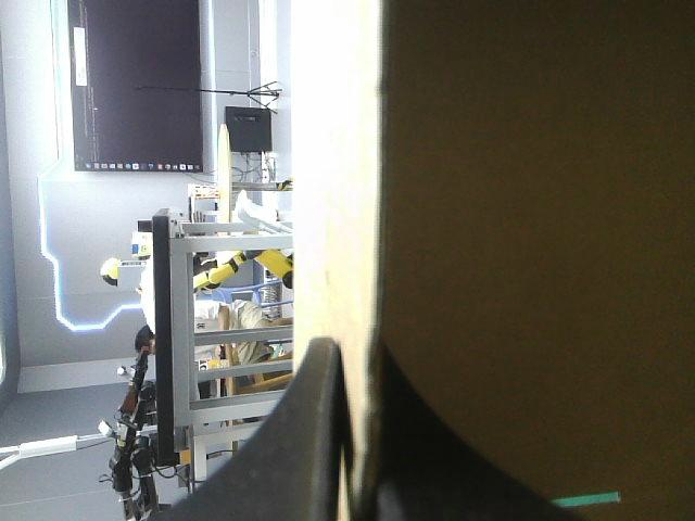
Give me the depth of the spot at pixel 569,190. Measure in cm. Answer: 13.3
The spot at pixel 169,272 closer than the spot at pixel 59,252? (yes/no) Answer: yes
what's the real distance the spot at pixel 336,424 to the spot at pixel 169,272
Measure in cm. Answer: 101.4
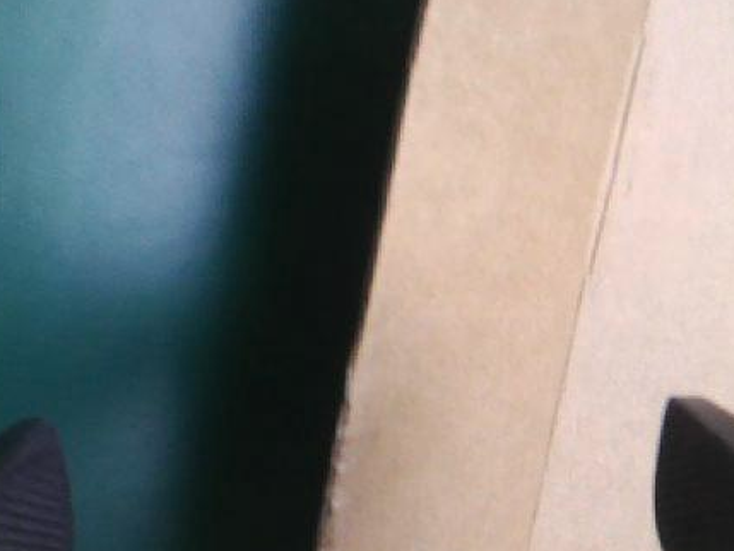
Give me the depth of the spot at pixel 252,35. Measure in cm. Answer: 16.6
what's the real distance the spot at pixel 700,456 to the spot at pixel 252,35
Measure in cm. Answer: 11.2
